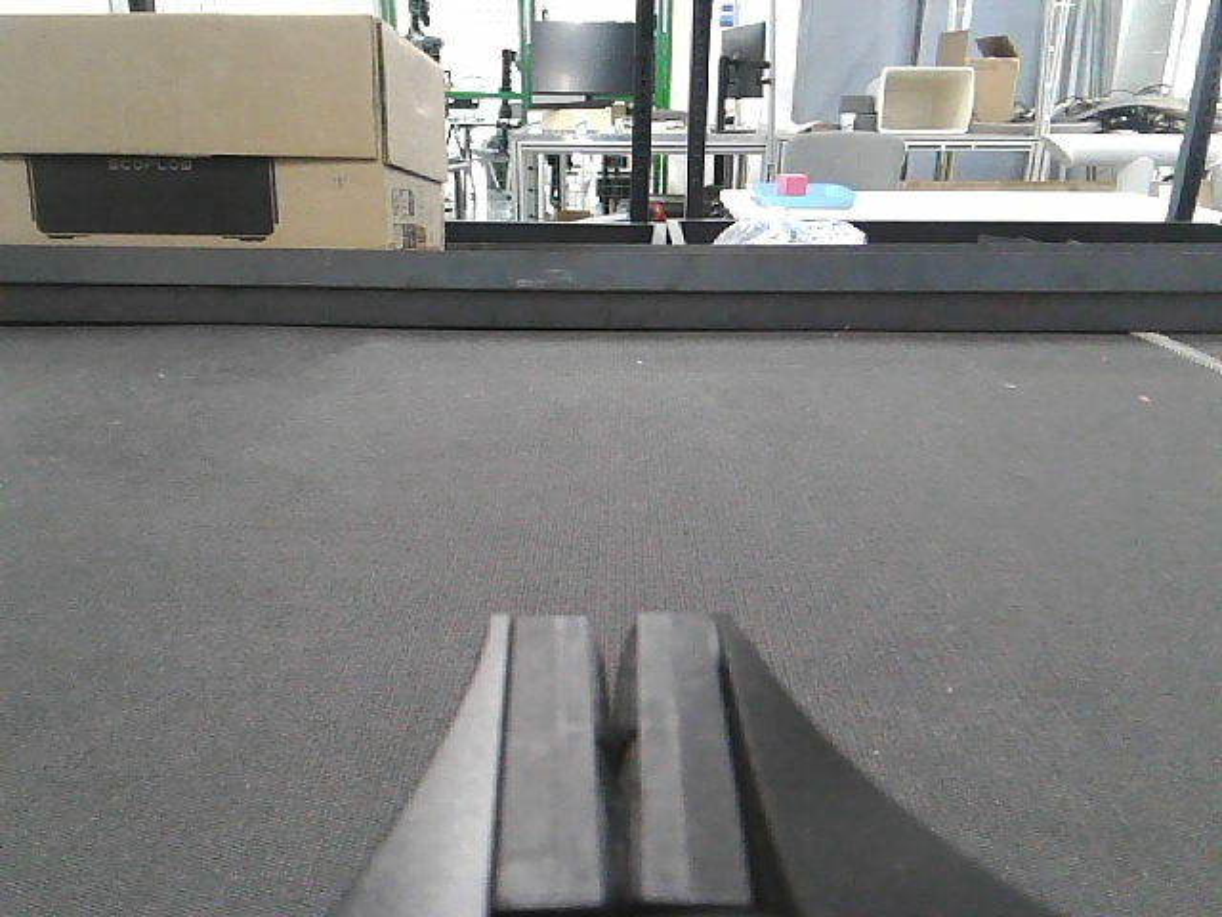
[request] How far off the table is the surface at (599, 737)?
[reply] about 6.9 in
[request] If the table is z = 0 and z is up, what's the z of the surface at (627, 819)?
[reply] about 6.8 in
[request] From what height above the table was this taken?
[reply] about 9.2 in
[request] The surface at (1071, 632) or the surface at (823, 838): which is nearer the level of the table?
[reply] the surface at (1071, 632)
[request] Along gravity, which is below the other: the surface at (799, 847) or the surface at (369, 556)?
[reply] the surface at (369, 556)
